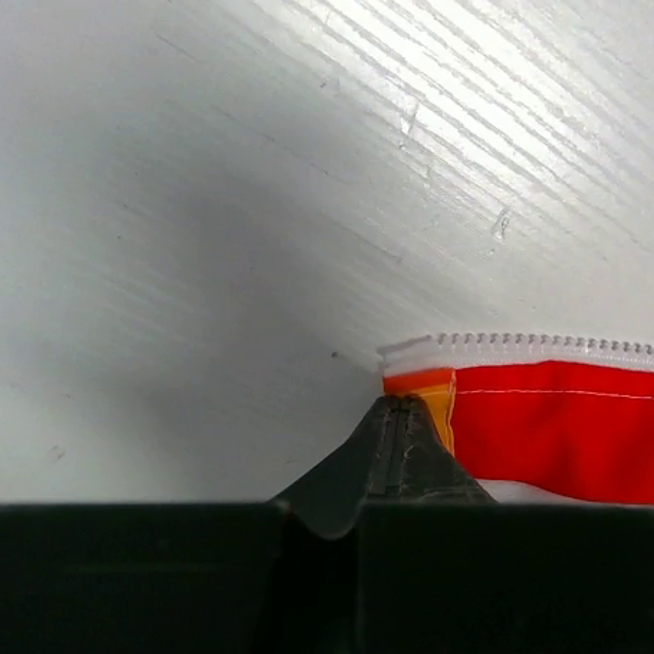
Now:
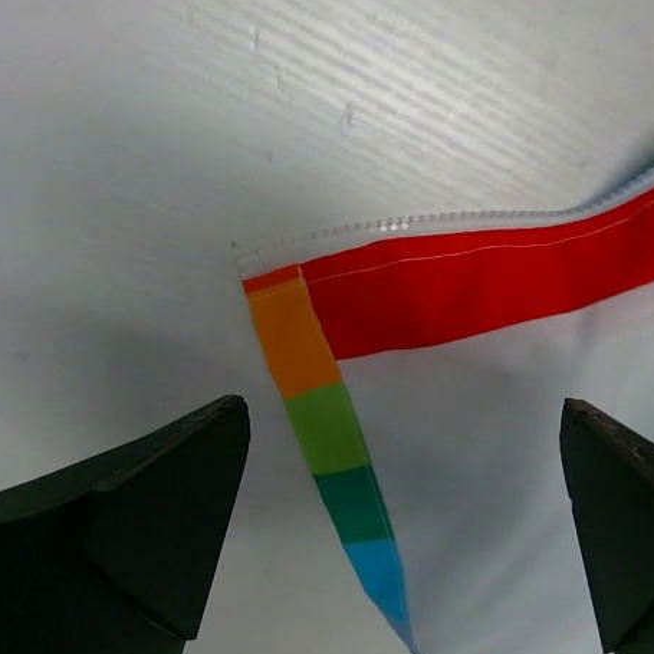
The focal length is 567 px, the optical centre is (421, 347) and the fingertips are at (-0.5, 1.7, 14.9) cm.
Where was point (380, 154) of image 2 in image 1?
[532, 269]
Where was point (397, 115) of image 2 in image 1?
[560, 229]
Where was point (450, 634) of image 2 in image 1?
out of view
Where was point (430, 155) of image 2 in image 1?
[588, 277]
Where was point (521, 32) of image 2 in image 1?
out of view
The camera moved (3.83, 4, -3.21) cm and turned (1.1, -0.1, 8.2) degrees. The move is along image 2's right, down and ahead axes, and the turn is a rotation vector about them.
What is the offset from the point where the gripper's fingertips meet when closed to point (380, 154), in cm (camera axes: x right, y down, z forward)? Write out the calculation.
Same point in image 1: (532, 269)
Lens distortion: small
Without the rotation = (532, 269) rotated by (-1.1, 0.1, -8.2) degrees = (521, 265)
Shift in x = 521 − 380 = 141 px
Pixels from centre = 521 − 421 = 100 px
Depth = (focal length × move right − pixels from centre × move ahead) ÷ shift = (567 × 3.83 − 100 × (-3.21)) ÷ 141 = (2171.61 − (-321)) ÷ 141 = 2492.61 ÷ 141 = 17.7 cm
Right of the camera = (x − centre x) × depth ÷ focal length = (380 − 421) × 17.7 ÷ 567 = -1.3 cm
Down from the camera = (y − centre y) × depth ÷ focal length = (154 − 347) × 17.7 ÷ 567 = -6.0 cm
From the fingertips = (right, down, depth) − fingertips = (-1.3, -6.0, 17.7) − (-0.5, 1.7, 14.9) = (-0.8, -7.7, 2.8) cm
Between the fingers? no
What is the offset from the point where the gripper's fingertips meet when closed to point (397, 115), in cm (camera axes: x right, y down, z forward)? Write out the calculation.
Same point in image 1: (560, 229)
Lens distortion: small
Without the rotation = (560, 229) rotated by (-1.1, 0.1, -8.2) degrees = (543, 222)
Shift in x = 543 − 397 = 146 px
Pixels from centre = 543 − 421 = 122 px
Depth = (focal length × move right − pixels from centre × move ahead) ÷ shift = (567 × 3.83 − 122 × (-3.21)) ÷ 146 = (2171.61 − (-391.62)) ÷ 146 = 2563.23 ÷ 146 = 17.6 cm
Right of the camera = (x − centre x) × depth ÷ focal length = (397 − 421) × 17.6 ÷ 567 = -0.7 cm
Down from the camera = (y − centre y) × depth ÷ focal length = (115 − 347) × 17.6 ÷ 567 = -7.2 cm
From the fingertips = (right, down, depth) − fingertips = (-0.7, -7.2, 17.6) − (-0.5, 1.7, 14.9) = (-0.2, -8.9, 2.7) cm
Between the fingers? no
